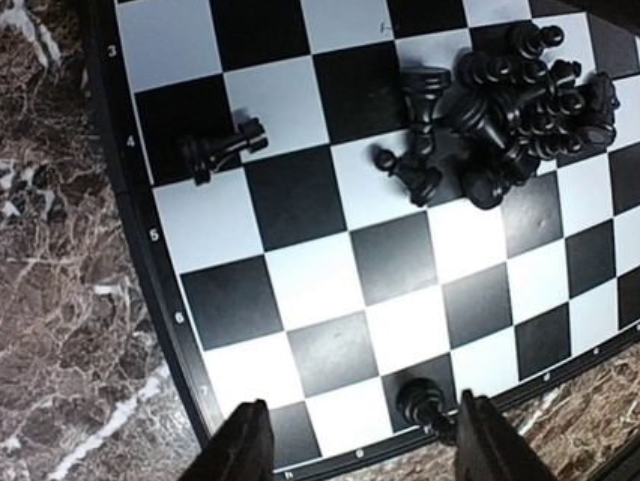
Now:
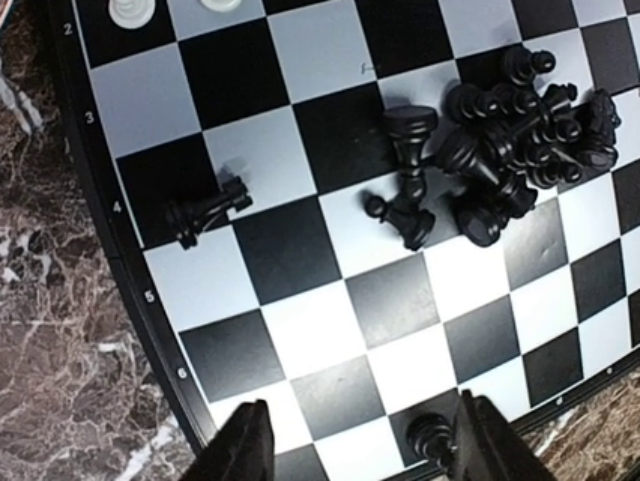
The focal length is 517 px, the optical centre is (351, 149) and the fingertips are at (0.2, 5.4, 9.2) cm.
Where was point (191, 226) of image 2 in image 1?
[207, 161]
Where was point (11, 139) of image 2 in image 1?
[26, 70]
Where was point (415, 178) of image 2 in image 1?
[425, 134]
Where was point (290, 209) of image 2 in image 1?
[302, 157]
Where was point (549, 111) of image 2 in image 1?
[554, 84]
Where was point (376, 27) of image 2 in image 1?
out of view
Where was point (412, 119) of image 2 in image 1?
[427, 75]
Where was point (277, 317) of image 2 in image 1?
[280, 265]
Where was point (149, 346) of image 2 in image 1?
[148, 287]
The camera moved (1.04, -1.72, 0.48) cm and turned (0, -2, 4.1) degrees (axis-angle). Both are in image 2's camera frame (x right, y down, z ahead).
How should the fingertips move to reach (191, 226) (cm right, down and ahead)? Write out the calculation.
In image 1: (207, 161)
Lens distortion: small
With the camera's turn undone = (207, 161) rotated by (0, 2, -4.1) degrees = (227, 170)
Shift in y = 170 - 226 = -56 px
Pixels from centre = 170 - 149 = 21 px
Depth = (focal length * move down - pixels from centre * move ahead) / shift = (517 * (-1.72) - 21 * 0.48) / (-56) = (-889.24 - 10.08) / (-56) = -899.32 / (-56) = 16.1 cm
Right of the camera ≈ -5.2 cm
Down from the camera ≈ 2.5 cm
Offset = (right, down, depth) - fingertips = (-5.2, 2.5, 16.1) - (0.2, 5.4, 9.2) = (-5.4, -2.9, 6.9) cm
Between the fingers? no
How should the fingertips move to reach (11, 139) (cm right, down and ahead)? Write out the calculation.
In image 1: (26, 70)
Lens distortion: too large to triangulate
Depth ≈ 16.6 cm
Right of the camera ≈ -12.9 cm
Down from the camera ≈ -0.4 cm
Offset = (right, down, depth) - fingertips = (-12.9, -0.4, 16.6) - (0.2, 5.4, 9.2) = (-13.1, -5.8, 7.4) cm
Between the fingers? no
